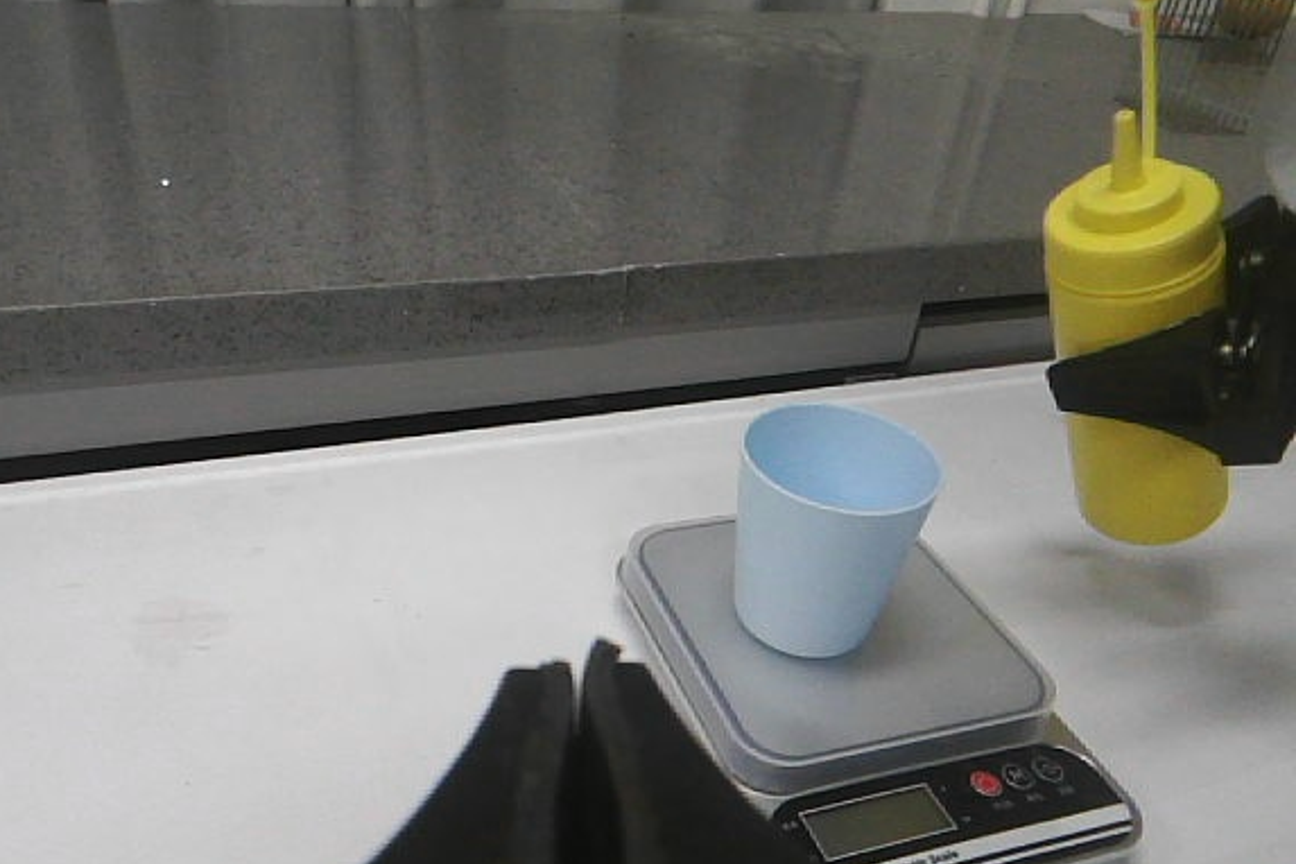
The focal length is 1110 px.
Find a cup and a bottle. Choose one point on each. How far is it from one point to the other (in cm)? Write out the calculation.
Cup: at (835, 480), depth ≈ 45.3 cm
Bottle: at (1132, 231), depth ≈ 40.8 cm
Difference in the image plane ≈ 13.3 cm
Depth difference = 45.3 - 40.8 = 4.5 cm
Distance = √(difference in the image plane² + depth difference²) = √(13.3² + 4.5²) = 14.0 cm
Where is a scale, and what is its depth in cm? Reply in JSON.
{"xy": [917, 758], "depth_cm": 42.4}
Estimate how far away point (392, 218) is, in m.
0.634
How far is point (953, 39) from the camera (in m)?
1.163
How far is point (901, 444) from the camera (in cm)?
43.4
